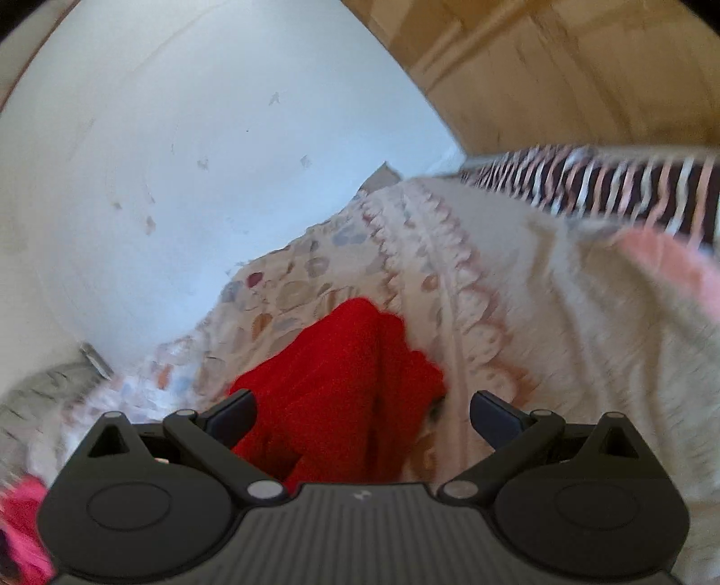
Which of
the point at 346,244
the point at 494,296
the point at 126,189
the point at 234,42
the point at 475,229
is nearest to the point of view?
the point at 494,296

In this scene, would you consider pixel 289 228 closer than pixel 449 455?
No

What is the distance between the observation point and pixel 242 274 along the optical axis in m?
0.735

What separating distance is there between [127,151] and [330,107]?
105.3 centimetres

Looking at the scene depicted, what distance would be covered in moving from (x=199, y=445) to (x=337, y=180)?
1.447 meters

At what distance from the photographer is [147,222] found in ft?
4.480

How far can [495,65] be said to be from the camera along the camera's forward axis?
676 millimetres

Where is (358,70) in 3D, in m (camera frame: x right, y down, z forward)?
(-0.019, -1.072, 1.192)

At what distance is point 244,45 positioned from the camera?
1.098 metres

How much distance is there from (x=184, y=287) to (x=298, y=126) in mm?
946

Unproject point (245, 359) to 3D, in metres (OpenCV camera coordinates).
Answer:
(-0.195, 0.078, 0.528)

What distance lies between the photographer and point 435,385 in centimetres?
20.7

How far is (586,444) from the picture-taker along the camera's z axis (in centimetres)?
6.3

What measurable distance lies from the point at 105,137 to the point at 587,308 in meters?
2.018

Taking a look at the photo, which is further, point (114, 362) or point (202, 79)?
point (114, 362)

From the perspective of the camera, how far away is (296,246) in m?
0.719

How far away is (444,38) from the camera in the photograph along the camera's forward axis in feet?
2.477

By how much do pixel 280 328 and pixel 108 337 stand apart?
173.7cm

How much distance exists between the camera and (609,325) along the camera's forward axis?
0.155 m

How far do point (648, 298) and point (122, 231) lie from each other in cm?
191.5

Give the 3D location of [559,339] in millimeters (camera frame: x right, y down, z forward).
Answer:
(116, 16, 173)

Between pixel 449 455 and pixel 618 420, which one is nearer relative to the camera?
pixel 618 420

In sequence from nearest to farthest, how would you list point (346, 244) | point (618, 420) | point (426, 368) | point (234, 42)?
point (618, 420) → point (426, 368) → point (346, 244) → point (234, 42)
